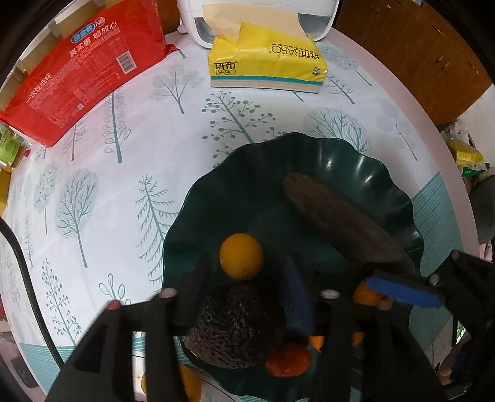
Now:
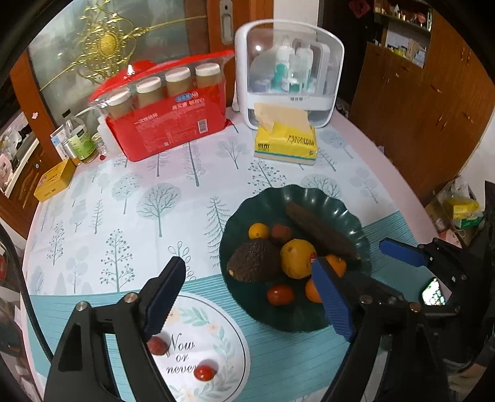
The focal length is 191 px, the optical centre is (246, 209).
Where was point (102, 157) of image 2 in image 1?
[27, 152]
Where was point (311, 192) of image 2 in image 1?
[330, 148]
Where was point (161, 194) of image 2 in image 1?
[75, 190]
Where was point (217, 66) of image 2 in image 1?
out of view
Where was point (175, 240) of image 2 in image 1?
[104, 272]
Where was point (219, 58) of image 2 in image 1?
out of view
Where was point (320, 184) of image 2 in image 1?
[335, 126]
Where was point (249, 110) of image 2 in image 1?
[197, 20]
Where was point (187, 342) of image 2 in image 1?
out of view
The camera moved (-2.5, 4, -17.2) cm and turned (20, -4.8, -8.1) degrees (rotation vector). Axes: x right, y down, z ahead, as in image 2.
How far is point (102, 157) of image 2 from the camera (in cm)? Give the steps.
Match in image 1: (27, 152)
Lens distortion: too large to triangulate
Depth by eye ~ 44.1 cm
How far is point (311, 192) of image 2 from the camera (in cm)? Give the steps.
Match in image 1: (330, 148)
Lens distortion: too large to triangulate
Depth by eye ~ 32.2 cm
